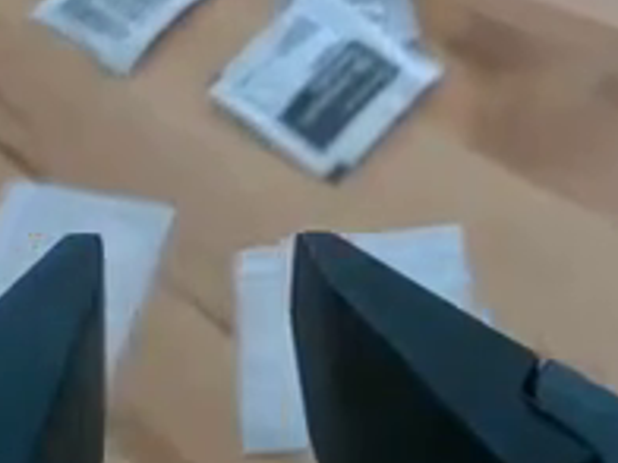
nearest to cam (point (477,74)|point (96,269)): point (96,269)
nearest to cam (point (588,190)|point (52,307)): point (52,307)
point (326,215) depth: 12.1 inches
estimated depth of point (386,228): 11.9 inches
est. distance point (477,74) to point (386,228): 2.3 inches
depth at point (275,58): 13.1 inches
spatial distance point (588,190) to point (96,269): 8.9 inches
